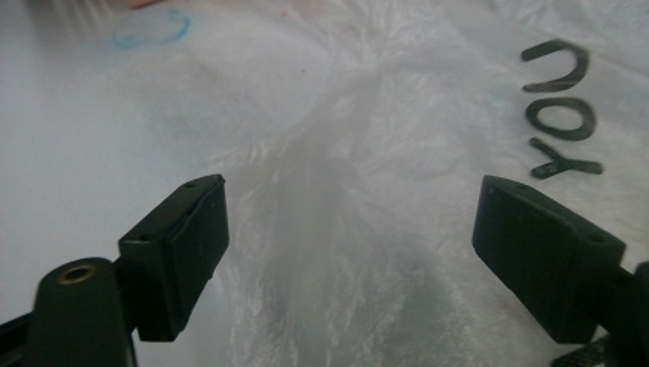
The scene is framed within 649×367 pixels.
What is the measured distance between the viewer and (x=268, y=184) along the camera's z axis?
0.14 metres

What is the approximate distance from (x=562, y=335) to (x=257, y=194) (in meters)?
0.11

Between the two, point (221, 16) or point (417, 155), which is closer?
point (417, 155)

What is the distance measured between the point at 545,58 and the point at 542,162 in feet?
0.24

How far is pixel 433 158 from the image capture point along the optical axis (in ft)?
0.48

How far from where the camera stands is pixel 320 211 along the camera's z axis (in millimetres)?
135

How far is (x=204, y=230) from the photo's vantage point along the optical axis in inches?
3.16

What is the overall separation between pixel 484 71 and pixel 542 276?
13.3cm

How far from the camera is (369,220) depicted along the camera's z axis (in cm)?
13.1

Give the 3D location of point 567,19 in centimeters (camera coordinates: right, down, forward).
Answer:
(14.5, -9.8, 19.6)

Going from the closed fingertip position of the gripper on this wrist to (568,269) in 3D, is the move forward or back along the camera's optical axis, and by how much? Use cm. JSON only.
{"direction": "back", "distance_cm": 4.5}

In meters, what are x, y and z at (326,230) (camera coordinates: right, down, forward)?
(0.001, 0.018, 0.130)

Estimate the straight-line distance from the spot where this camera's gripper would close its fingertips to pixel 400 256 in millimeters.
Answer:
30

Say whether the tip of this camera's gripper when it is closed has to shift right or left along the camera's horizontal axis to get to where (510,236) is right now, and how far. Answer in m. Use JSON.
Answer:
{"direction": "right", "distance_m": 0.038}

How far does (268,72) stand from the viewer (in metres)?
0.18

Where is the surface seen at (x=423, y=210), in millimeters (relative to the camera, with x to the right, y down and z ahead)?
(40, 11, 133)

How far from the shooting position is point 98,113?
0.562 ft

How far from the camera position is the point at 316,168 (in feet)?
0.48

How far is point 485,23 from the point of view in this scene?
19.9 cm

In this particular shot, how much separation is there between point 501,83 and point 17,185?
234 mm

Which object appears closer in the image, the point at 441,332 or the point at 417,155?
the point at 441,332

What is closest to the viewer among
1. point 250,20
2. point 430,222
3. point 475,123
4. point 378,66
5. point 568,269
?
point 568,269

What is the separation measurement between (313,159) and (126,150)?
8.9 centimetres

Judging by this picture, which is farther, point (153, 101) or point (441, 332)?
point (153, 101)

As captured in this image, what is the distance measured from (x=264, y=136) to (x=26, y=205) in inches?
4.14

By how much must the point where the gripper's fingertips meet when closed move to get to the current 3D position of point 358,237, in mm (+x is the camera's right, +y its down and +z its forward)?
(5, 14, 16)

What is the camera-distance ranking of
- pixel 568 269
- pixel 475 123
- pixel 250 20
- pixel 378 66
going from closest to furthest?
1. pixel 568 269
2. pixel 475 123
3. pixel 378 66
4. pixel 250 20
